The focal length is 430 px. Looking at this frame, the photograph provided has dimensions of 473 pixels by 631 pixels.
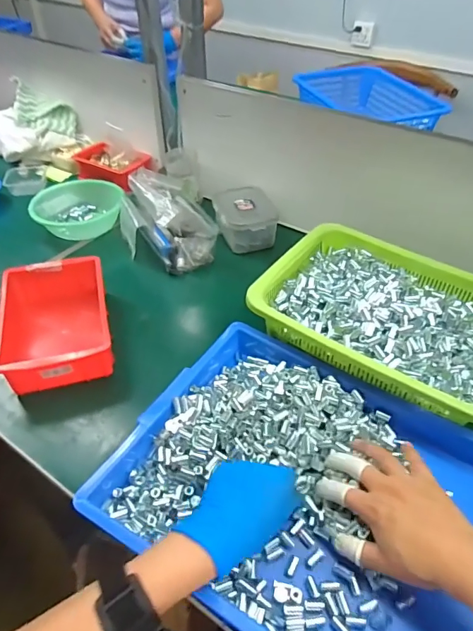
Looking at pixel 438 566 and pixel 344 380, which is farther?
pixel 344 380

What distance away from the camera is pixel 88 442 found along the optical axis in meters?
0.494

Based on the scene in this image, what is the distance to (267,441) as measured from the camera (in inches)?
18.19

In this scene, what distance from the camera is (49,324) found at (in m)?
0.620

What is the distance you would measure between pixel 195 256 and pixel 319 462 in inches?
15.31

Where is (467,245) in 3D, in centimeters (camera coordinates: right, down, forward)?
(44.2, -13.3, 82.5)

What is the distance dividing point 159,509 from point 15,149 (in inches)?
34.91

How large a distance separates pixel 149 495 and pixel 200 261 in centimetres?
39.2

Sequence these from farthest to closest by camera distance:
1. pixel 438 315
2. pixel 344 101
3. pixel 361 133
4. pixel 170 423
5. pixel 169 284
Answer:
pixel 344 101 > pixel 361 133 > pixel 169 284 > pixel 438 315 > pixel 170 423

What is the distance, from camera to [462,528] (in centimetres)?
35.2

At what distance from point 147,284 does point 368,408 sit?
44.8cm

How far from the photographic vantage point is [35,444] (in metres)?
0.499

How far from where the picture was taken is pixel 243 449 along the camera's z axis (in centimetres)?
45.6

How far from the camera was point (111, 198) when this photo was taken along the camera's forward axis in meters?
0.883

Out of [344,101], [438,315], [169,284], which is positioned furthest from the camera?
[344,101]

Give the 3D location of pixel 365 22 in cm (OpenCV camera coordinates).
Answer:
(54.7, -124.4, 183.0)

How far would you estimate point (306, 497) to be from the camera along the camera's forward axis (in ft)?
1.430

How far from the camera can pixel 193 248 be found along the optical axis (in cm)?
70.9

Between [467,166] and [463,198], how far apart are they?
58 millimetres

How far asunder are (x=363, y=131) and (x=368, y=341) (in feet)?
1.711

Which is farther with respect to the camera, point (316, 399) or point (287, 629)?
point (316, 399)

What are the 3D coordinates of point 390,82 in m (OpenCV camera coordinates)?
(0.447, -0.678, 1.257)

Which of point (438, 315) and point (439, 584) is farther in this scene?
point (438, 315)
